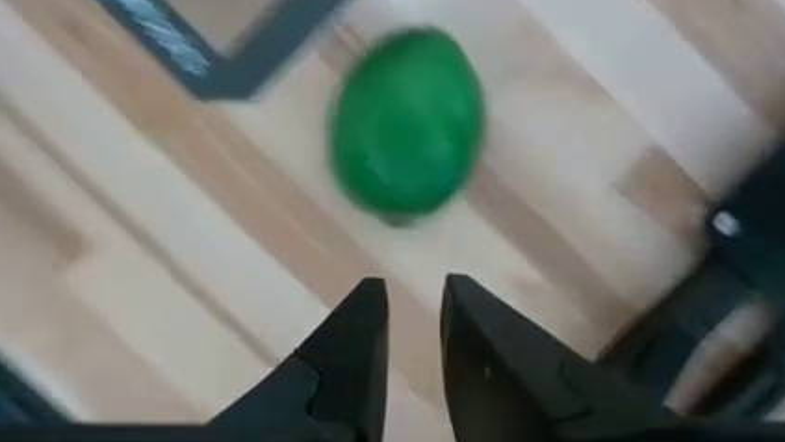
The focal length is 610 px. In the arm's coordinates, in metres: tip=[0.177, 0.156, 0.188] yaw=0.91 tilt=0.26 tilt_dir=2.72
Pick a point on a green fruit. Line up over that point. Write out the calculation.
Green fruit: at (409, 110)
Spot straight below the gripper: (401, 206)
Gap right in the picture ≈ 0.002 m
Gap up in the picture ≈ 0.041 m
Picture right, in the arm's axes = (cos(yaw), sin(yaw)) = (cos(0.91), sin(0.91)) = (0.614, 0.790)
Picture up, in the arm's axes = (-sin(yaw), cos(yaw)) = (-0.790, 0.614)
Move = gap right * picture right + gap up * picture up = 0.002 * (0.614, 0.790) + 0.041 * (-0.790, 0.614) = (-0.031, 0.027) m
Target = tip + move = (0.177, 0.156) + (-0.031, 0.027) = (0.146, 0.183) m
Length of the move = sqrt((-0.031)^2 + 0.027^2) = 0.041 m
Already lined up (within 0.02 m)? 0.041 >= 0.02, so no
